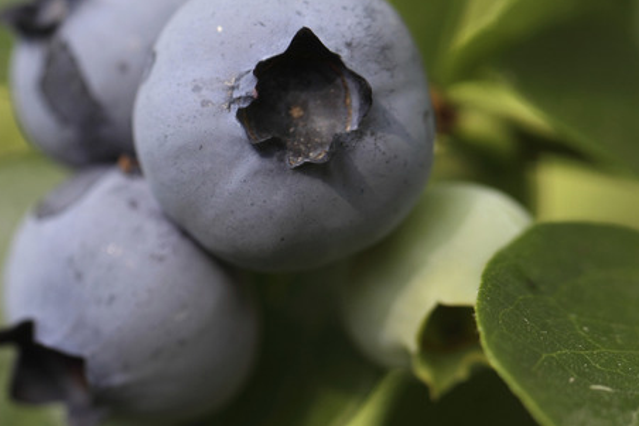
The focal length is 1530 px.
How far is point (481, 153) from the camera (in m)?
0.092
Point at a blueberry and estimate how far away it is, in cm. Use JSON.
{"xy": [284, 119], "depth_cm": 7.0}
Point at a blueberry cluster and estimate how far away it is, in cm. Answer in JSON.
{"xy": [191, 163], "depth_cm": 7.1}
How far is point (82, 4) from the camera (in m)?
0.083
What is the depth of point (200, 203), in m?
0.072
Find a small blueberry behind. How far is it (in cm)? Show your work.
Location: (122, 309)
Edge pixels: (23, 221), (224, 402)
Span in the image = √((224 − 23)² + (402 − 221)²) = 270 px
Actual span ≈ 1.4 cm
Depth = focal length × actual span / span in the image = 1530 × 1.4 / 270 = 7.9 cm
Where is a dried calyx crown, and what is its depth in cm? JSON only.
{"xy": [303, 102], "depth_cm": 7.0}
